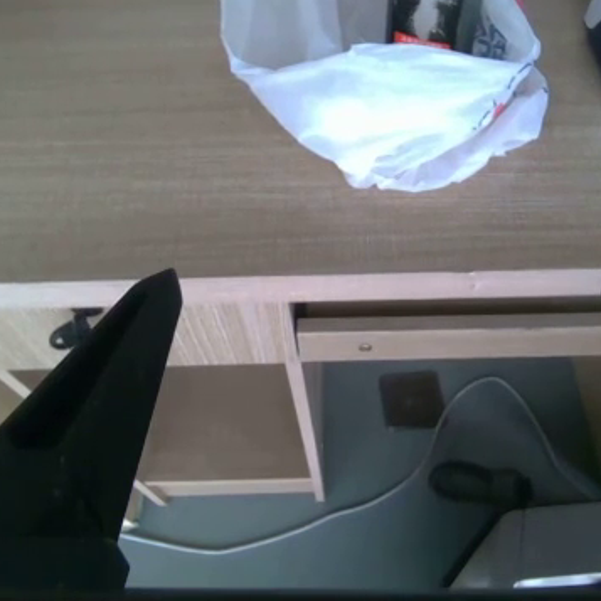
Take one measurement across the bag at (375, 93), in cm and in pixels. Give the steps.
True span ≈ 19.9 cm
Opposite edges: (255, 93), (546, 93)
Apparent span = 546 - 255 = 291 px
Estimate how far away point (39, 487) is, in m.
0.075
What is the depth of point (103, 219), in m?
0.361
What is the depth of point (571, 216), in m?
0.366
